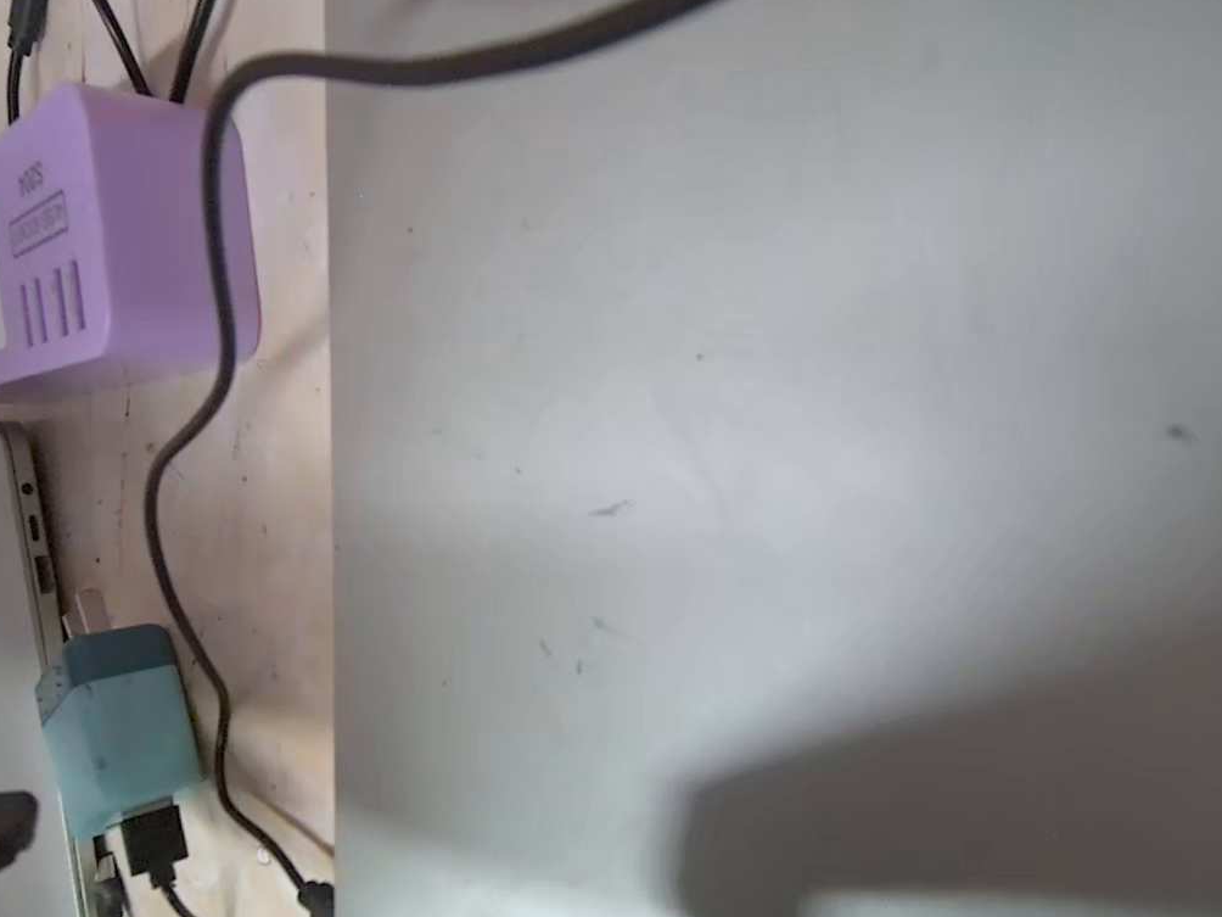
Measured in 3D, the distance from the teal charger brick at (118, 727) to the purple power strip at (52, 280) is 106 mm.
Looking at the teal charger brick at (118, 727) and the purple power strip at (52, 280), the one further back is the teal charger brick.
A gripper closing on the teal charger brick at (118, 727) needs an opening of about 38 mm.
